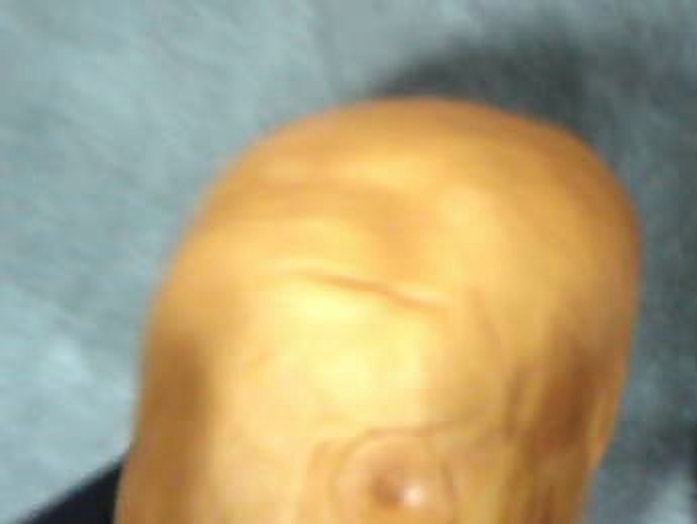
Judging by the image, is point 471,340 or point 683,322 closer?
point 471,340

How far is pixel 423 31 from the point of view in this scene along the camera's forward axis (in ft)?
0.385

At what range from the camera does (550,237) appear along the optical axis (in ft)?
0.256

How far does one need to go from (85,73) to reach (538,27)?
6.3 centimetres

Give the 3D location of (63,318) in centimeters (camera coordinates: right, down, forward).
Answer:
(-4.2, 0.8, 14.0)

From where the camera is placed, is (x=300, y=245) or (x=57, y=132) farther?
(x=57, y=132)

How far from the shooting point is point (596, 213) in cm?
8.3

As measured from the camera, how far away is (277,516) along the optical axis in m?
0.079

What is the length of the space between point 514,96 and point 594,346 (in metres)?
0.046

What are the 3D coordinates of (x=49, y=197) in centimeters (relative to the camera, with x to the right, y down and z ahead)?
(-4.3, -0.9, 13.6)

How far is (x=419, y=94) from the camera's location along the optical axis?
0.391 ft

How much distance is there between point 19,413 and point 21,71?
0.169 ft

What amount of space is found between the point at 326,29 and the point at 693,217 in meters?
0.054

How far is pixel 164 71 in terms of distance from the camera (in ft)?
0.417

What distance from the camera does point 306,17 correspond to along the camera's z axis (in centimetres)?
12.1

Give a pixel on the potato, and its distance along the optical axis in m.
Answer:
(382, 427), 0.076 m

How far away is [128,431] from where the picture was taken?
5.56 inches
